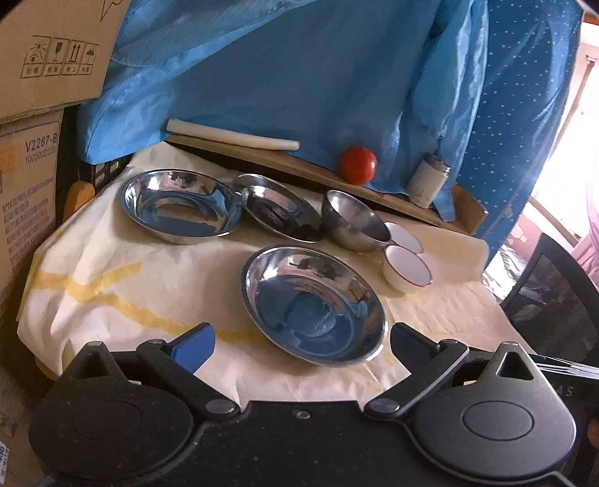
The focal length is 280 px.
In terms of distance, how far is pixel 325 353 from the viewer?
25.7cm

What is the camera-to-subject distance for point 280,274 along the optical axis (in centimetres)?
32.3

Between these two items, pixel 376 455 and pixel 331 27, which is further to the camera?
pixel 331 27

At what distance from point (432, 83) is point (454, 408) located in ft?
1.586

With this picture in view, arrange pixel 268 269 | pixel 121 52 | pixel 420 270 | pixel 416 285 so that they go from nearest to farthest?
pixel 121 52 → pixel 268 269 → pixel 416 285 → pixel 420 270

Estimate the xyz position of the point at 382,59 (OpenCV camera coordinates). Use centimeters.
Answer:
(13.8, -34.4, 38.1)

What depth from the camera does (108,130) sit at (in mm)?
231

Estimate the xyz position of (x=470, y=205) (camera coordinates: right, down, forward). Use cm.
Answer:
(41.6, -13.2, 60.0)

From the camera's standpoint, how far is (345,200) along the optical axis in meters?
0.455

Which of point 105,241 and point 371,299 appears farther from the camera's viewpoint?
point 371,299

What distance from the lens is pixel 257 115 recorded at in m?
0.420

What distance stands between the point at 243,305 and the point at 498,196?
2.244ft

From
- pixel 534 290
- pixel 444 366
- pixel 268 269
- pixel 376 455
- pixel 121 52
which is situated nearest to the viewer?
pixel 376 455

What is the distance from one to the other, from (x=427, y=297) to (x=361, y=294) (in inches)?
6.36

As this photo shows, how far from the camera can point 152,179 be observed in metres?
0.326

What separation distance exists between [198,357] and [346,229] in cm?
31.7

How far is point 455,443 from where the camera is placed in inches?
1.66

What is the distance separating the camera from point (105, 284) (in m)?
0.198

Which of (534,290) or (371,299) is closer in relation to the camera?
(371,299)

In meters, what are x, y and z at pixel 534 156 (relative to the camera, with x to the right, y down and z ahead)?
(0.590, -0.261, 0.497)

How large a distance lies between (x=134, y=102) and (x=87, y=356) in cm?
30.2

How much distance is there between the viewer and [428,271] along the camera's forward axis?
433 millimetres

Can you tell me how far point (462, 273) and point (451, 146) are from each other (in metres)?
0.284
